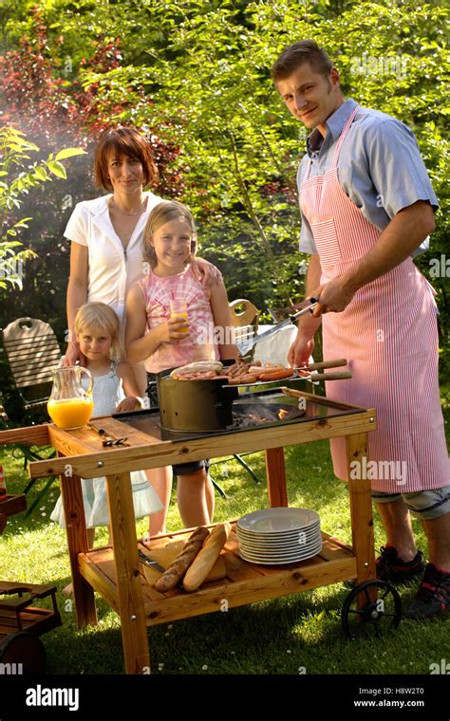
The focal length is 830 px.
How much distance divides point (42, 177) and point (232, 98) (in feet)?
11.9

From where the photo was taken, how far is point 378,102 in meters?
7.52

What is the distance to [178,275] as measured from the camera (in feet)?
12.0

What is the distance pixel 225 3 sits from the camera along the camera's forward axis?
7.40 meters

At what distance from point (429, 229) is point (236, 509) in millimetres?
2477

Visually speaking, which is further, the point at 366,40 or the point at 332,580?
the point at 366,40

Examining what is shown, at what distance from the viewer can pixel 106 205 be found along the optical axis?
155 inches

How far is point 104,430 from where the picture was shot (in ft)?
9.66

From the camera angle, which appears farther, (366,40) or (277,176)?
(277,176)

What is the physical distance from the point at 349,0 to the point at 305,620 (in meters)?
6.72

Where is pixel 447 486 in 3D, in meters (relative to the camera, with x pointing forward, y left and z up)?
(3.16, -0.85, -0.48)

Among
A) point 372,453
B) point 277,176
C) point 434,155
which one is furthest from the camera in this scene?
point 277,176

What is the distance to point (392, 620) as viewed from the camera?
3.14 meters

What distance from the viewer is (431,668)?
280 centimetres

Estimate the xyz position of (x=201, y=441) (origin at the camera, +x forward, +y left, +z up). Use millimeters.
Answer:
(2668, 75, -262)

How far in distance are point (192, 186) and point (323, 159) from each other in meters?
4.95

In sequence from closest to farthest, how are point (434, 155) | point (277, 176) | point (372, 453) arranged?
point (372, 453) < point (434, 155) < point (277, 176)

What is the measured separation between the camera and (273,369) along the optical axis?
2.76 metres

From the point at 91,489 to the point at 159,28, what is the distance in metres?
6.39

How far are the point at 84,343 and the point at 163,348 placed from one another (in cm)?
42

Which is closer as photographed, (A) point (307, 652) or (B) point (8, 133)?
(A) point (307, 652)

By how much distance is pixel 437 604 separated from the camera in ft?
10.5

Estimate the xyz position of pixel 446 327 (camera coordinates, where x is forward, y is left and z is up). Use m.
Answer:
(7.10, -1.90, 0.28)
